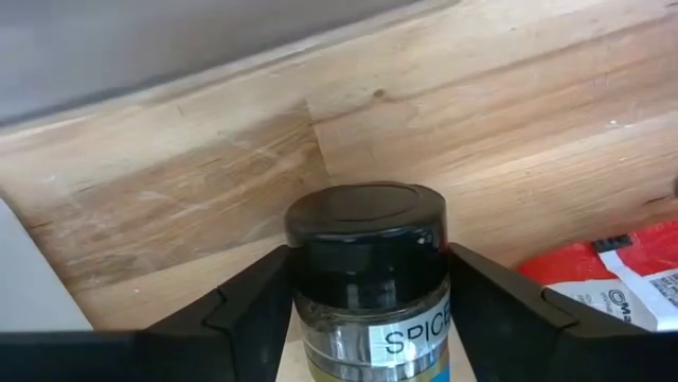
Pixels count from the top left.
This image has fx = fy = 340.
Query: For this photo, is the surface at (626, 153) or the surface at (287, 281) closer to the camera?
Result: the surface at (287, 281)
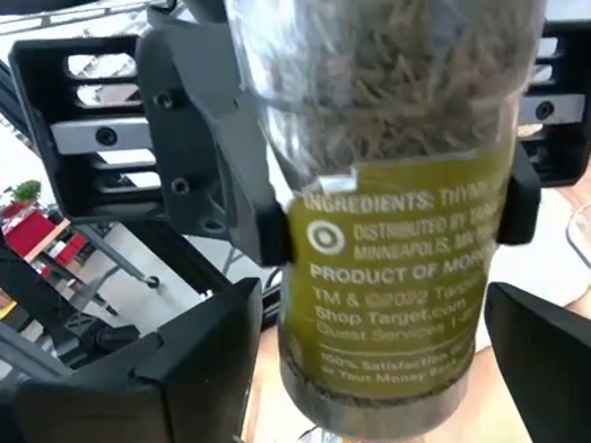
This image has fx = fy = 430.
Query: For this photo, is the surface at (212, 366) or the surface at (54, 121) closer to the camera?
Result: the surface at (212, 366)
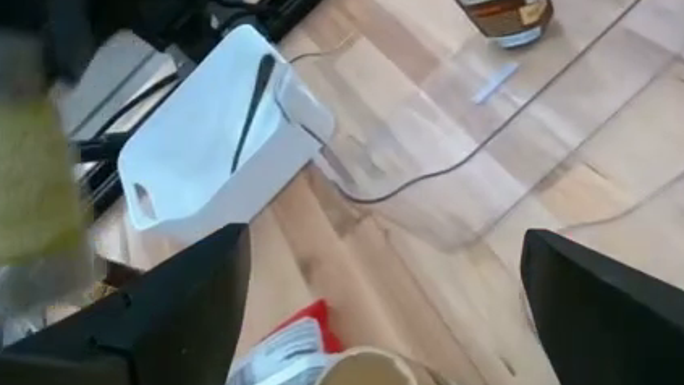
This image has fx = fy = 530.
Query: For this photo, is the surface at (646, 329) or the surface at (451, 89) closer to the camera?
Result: the surface at (646, 329)
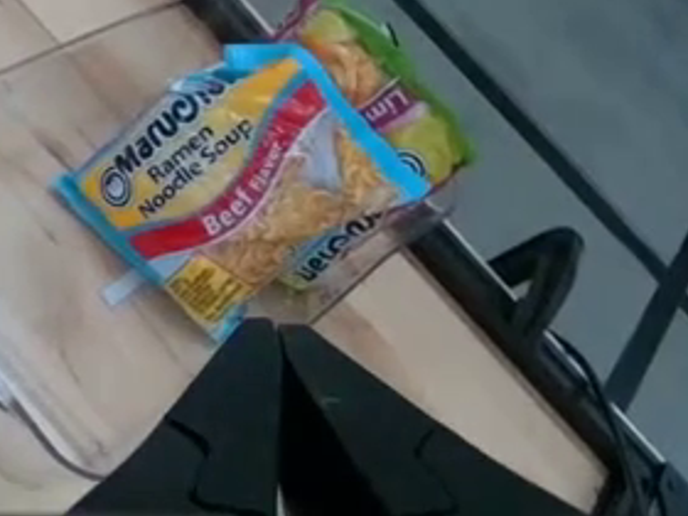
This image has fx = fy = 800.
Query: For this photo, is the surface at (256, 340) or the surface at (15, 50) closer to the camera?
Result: the surface at (256, 340)
